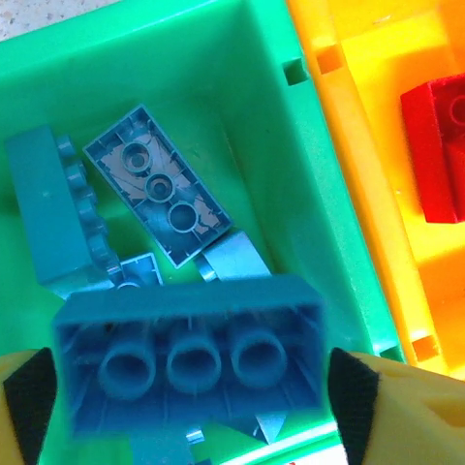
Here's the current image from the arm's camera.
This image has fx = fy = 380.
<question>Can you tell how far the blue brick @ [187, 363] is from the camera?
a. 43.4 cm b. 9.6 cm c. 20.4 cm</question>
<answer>b</answer>
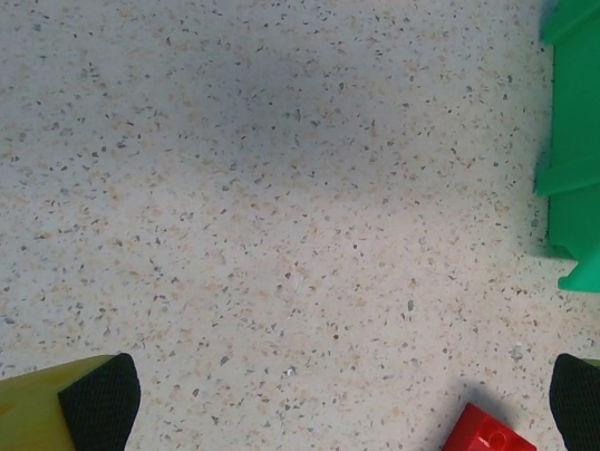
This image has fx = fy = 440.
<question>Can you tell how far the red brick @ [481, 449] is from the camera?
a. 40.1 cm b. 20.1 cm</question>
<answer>b</answer>
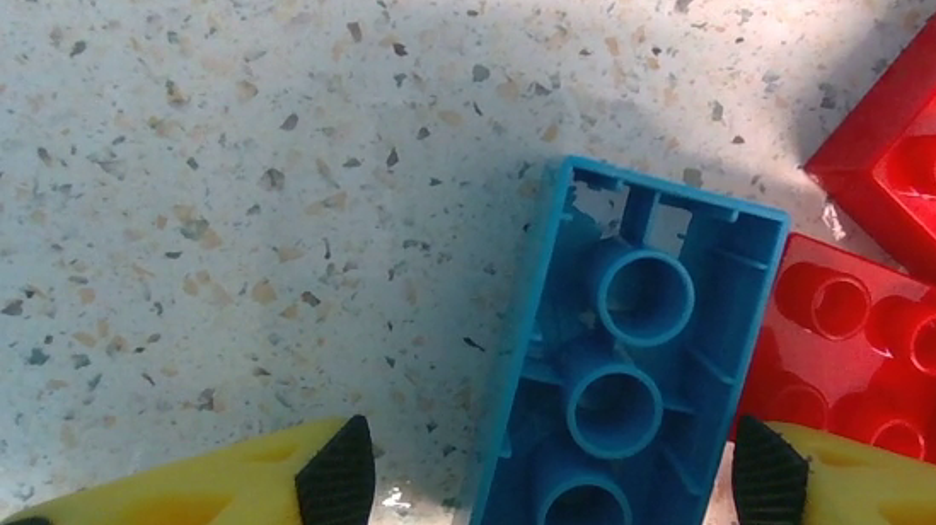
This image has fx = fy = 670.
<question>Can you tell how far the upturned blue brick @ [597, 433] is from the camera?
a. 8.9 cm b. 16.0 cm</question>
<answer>a</answer>
